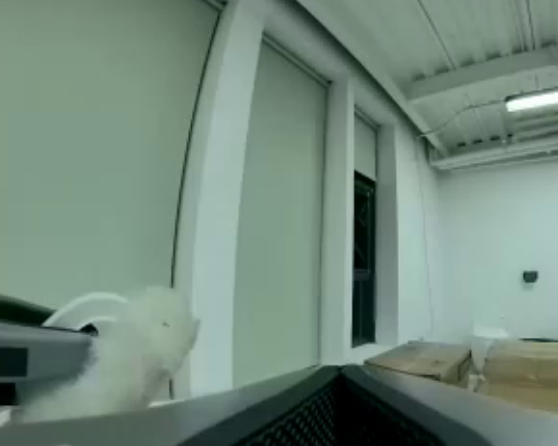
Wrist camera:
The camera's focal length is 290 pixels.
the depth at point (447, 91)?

Around 2.08 metres

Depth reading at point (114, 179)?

Around 1.14 metres

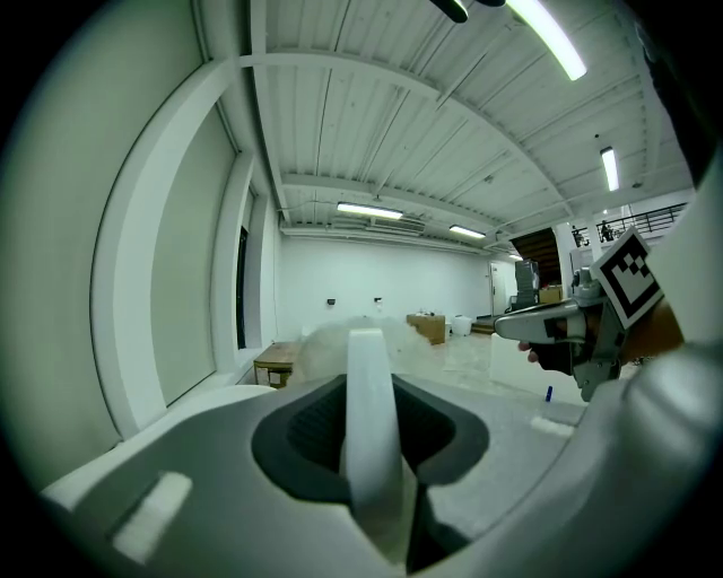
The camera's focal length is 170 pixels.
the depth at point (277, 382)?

Around 1.18 metres

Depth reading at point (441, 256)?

Around 4.44 metres

